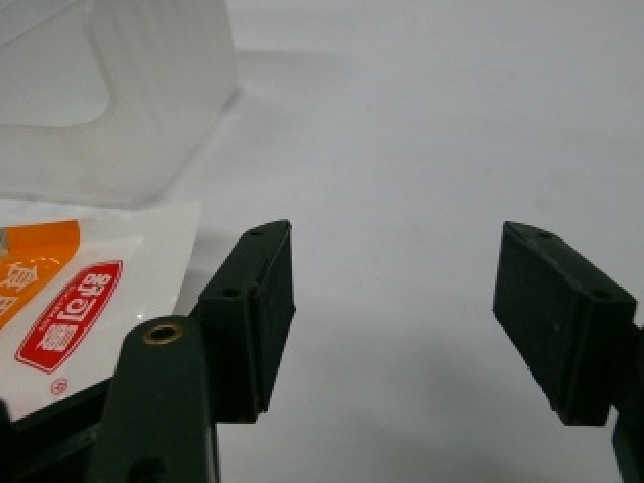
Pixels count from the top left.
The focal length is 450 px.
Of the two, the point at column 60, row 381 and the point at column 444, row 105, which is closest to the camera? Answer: point at column 60, row 381
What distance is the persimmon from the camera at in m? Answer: persimmon not visible
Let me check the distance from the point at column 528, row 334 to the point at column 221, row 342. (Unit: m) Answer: 0.059
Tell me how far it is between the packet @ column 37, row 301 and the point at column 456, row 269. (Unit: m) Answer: 0.160
